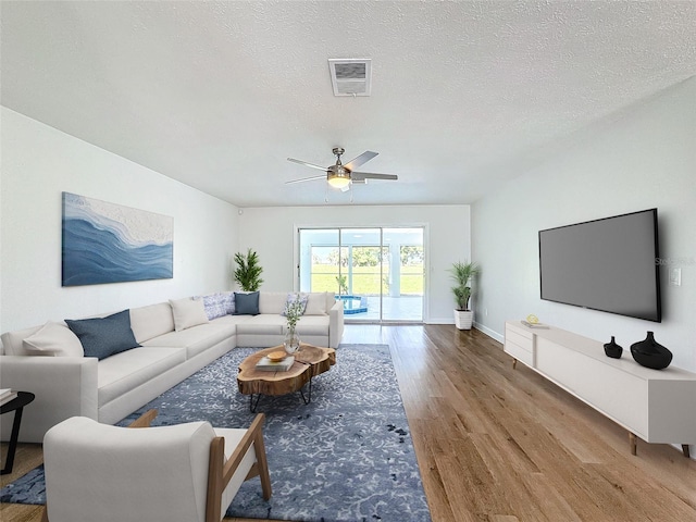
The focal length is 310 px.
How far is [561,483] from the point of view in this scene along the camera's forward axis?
1854 millimetres

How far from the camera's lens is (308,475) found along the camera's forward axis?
190cm

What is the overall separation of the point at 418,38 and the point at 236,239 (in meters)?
6.17

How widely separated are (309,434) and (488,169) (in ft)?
12.7

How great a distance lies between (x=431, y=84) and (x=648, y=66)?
1.37 metres

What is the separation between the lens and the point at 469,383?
342 cm

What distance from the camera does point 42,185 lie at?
2.84m

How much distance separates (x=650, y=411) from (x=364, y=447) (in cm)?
190

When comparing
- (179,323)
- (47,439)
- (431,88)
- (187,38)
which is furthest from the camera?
(179,323)

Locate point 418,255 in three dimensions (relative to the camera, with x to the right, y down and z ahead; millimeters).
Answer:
(1611, -137, 7016)

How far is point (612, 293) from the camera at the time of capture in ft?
9.02

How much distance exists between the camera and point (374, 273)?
7.11 m

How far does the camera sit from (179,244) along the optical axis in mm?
4906

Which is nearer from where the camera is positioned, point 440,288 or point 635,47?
point 635,47

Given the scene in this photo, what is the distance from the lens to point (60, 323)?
2.75m

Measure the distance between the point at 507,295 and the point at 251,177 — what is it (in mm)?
4434

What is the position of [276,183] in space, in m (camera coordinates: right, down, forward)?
(-1.14, -1.25, 4.89)

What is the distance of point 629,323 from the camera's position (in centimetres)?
264

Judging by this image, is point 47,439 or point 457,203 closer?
point 47,439

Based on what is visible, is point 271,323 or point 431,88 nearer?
point 431,88

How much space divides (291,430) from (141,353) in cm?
173

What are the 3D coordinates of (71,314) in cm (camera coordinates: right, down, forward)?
(-283, 55, 313)

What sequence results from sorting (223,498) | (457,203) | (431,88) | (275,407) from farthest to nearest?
(457,203) → (275,407) → (431,88) → (223,498)
